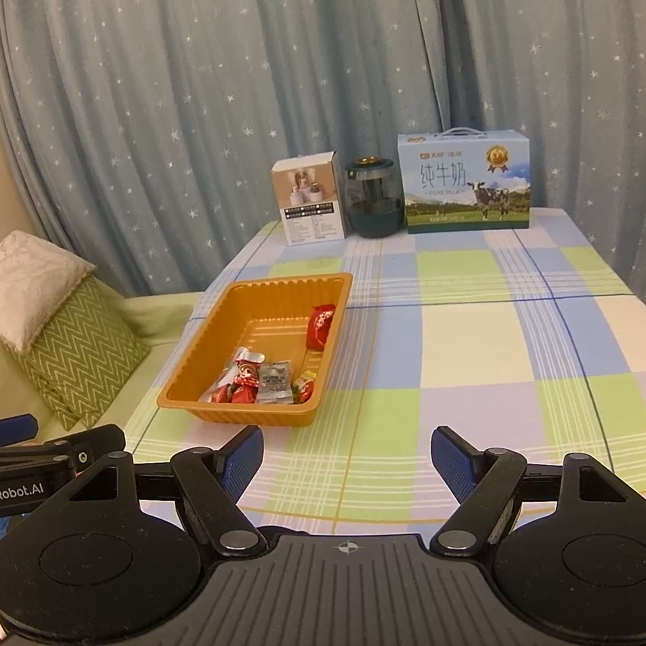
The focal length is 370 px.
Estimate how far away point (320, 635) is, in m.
0.04
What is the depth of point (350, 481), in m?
0.37
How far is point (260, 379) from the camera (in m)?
0.46
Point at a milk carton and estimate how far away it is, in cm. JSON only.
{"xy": [465, 181], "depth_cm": 68.1}
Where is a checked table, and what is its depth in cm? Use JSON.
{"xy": [497, 348], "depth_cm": 47.7}
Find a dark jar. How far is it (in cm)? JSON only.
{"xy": [373, 197], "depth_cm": 73.4}
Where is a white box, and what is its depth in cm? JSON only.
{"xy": [309, 205], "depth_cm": 76.3}
